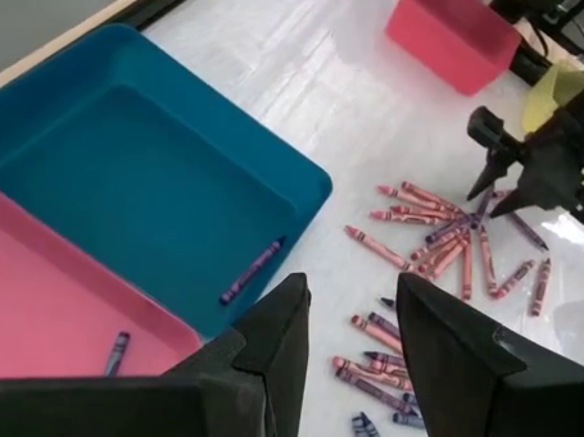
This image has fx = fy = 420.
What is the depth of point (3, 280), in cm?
31.7
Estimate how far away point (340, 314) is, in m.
0.421
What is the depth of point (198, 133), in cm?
44.2
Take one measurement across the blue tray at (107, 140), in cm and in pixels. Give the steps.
Real span ≈ 26.8 cm
Edges: (20, 77), (280, 262)
Span in pixels = √((280 - 20)² + (262 - 77)²) = 319 px
